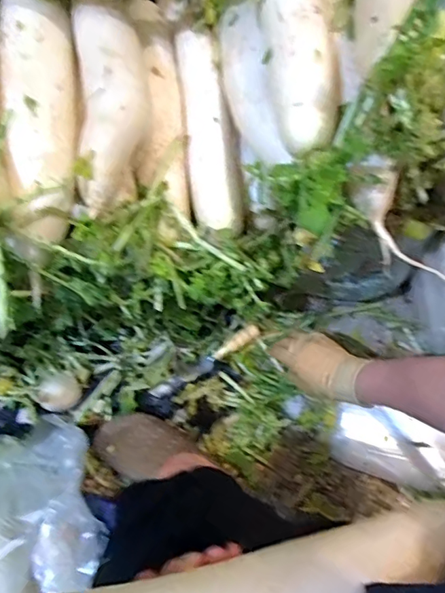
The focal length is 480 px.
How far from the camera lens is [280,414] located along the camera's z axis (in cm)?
78.0

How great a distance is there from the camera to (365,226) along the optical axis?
50.3 centimetres

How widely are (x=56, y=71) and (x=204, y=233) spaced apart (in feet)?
0.759

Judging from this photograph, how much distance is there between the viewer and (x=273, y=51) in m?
0.467

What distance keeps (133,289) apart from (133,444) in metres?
0.287

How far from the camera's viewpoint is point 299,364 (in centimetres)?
65.4

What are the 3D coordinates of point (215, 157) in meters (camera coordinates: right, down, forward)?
(-0.008, -0.161, 0.556)

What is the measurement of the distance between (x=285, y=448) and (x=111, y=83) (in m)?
0.578

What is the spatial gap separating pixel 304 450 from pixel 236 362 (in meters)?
0.178

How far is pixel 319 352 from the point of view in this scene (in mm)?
656

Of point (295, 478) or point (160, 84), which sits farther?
point (295, 478)

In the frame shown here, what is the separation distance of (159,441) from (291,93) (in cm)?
52.0

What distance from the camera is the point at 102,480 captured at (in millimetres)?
758

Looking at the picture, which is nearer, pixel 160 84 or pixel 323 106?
pixel 323 106

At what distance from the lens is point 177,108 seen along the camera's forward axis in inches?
22.43

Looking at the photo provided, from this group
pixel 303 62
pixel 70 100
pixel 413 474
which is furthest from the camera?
pixel 413 474

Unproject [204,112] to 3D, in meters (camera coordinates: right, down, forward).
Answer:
(-0.021, -0.215, 0.560)

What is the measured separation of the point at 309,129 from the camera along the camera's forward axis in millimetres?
445

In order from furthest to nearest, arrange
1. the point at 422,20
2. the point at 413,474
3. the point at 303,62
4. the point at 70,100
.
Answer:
1. the point at 413,474
2. the point at 70,100
3. the point at 303,62
4. the point at 422,20

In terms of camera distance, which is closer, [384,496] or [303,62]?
[303,62]

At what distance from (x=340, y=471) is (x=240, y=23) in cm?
64.7

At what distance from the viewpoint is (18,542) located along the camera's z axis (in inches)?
16.65

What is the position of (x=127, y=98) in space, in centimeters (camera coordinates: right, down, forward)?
(-9.7, -20.2, 49.3)
